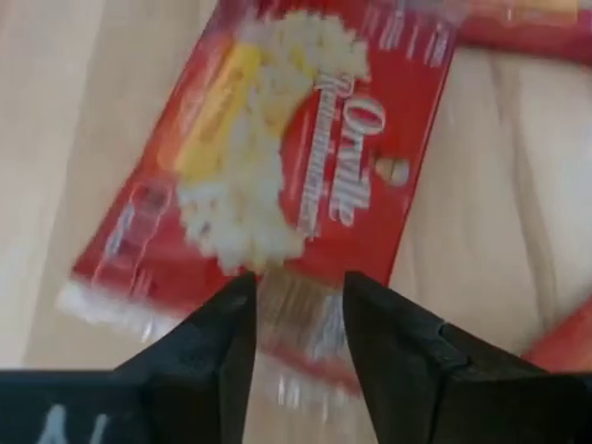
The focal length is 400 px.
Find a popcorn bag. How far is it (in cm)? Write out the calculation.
Pixel: (268, 190)
Edge pixels: (150, 138), (404, 215)
Apparent size = sqrt((404 - 150)^2 + (215 - 138)^2) = 265 px
Real size ≈ 10.0 cm
Distance = focal length * real size / apparent size = 400 * 10.0 / 265 = 15.1 cm
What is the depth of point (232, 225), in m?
0.141
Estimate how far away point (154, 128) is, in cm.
15.7
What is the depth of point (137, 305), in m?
0.140
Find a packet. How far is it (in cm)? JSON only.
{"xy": [591, 31], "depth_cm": 18.1}
